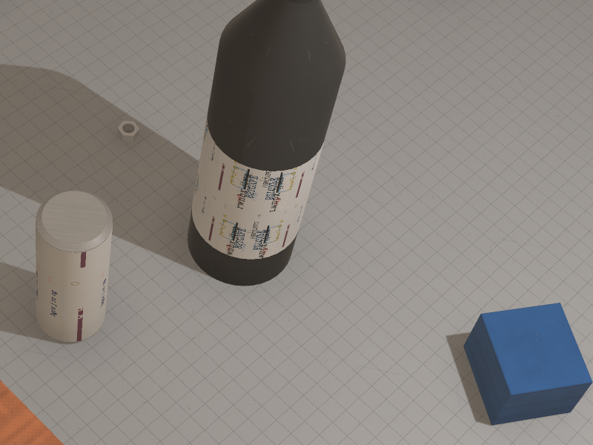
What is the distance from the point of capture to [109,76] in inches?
45.43

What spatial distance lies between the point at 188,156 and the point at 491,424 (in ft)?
1.123

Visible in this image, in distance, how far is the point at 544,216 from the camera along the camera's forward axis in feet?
3.750

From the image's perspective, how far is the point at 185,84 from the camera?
1162 millimetres

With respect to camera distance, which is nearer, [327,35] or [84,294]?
[327,35]

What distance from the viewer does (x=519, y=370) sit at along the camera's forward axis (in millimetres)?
984

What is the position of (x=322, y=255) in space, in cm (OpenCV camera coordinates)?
(2.2, 2.8, 108.0)

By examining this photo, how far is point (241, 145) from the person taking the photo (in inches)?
35.80

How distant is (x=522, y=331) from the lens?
3.297 feet

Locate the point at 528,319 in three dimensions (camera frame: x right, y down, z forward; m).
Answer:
(0.181, 0.076, 1.013)

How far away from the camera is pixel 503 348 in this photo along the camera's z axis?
3.259 ft

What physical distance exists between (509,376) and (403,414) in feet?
0.291

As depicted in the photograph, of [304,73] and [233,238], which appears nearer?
[304,73]

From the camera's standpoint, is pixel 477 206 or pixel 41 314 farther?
pixel 477 206

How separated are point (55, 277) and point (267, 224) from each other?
0.166 meters

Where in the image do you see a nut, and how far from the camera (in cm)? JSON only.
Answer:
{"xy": [130, 127], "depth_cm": 112.0}

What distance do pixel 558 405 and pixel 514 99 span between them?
331mm

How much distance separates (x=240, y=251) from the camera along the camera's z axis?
1.009 m
